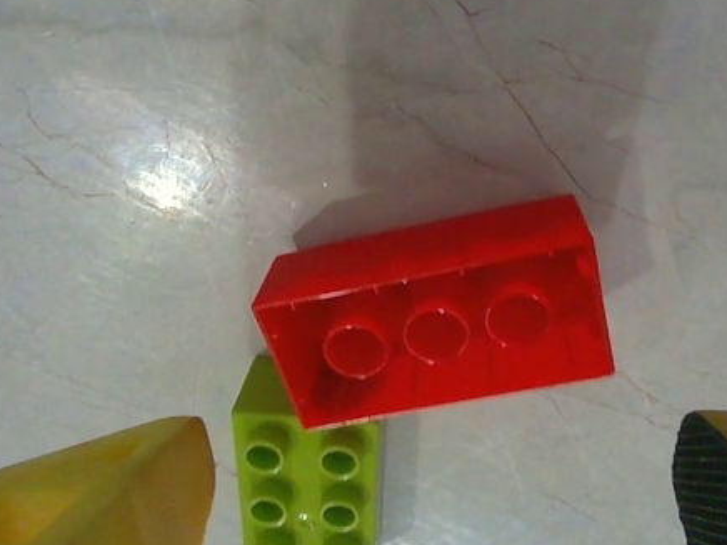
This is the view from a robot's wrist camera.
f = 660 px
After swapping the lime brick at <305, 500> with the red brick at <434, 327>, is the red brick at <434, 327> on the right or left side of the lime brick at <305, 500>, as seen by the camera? left
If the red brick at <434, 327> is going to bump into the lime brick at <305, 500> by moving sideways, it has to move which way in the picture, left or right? left
